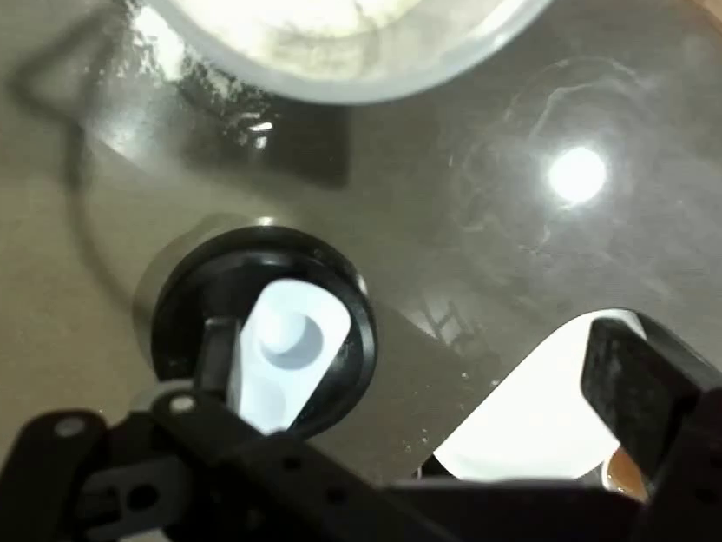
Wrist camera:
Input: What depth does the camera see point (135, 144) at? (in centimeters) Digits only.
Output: 24.1
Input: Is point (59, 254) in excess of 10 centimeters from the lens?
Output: yes
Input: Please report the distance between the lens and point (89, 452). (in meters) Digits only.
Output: 0.097
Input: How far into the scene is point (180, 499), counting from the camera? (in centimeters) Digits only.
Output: 11.3
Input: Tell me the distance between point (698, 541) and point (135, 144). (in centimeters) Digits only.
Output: 22.2
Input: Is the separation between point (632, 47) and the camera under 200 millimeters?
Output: no
